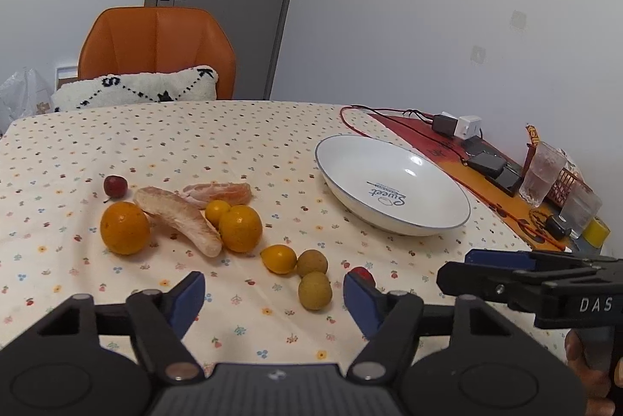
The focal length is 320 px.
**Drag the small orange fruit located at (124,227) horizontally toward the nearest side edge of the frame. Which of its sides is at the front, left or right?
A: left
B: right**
A

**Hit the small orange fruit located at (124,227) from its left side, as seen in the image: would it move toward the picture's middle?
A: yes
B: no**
A

